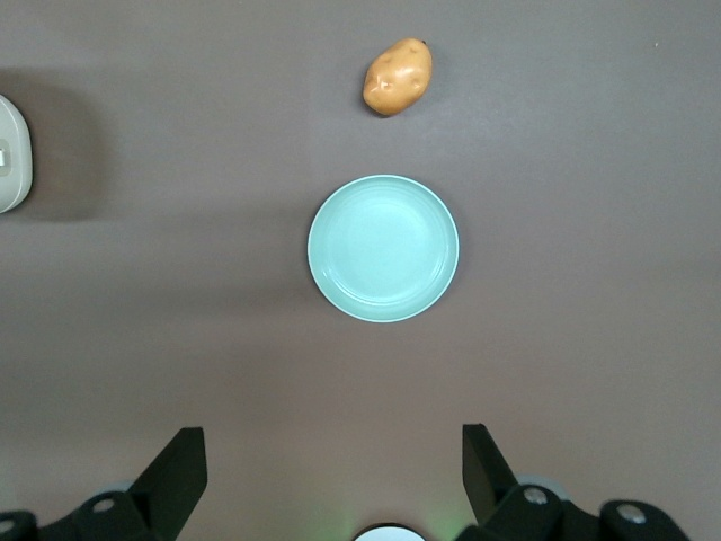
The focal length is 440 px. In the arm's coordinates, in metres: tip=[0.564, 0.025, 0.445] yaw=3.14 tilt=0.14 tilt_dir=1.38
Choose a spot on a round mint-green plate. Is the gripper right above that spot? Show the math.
Round mint-green plate: at (384, 236)
Where the gripper would land: (367, 225)
Error right in the image ≈ 0.023 m
Error up in the image ≈ -0.014 m
Image right, in the arm's axes = (cos(yaw), sin(yaw)) = (cos(3.14), sin(3.14)) = (-1.000, 0.002)
Image up, in the arm's axes = (-sin(yaw), cos(yaw)) = (-0.002, -1.000)
Move = error right × image right + error up × image up = 0.023 × (-1.000, 0.002) + (-0.014) × (-0.002, -1.000) = (-0.023, 0.014) m
Target = tip + move = (0.564, 0.025) + (-0.023, 0.014) = (0.541, 0.039) m
Length of the move = √((-0.023)² + 0.014²) = 0.027 m
Lined up (within 0.02 m)? 0.027 ≥ 0.02, so no
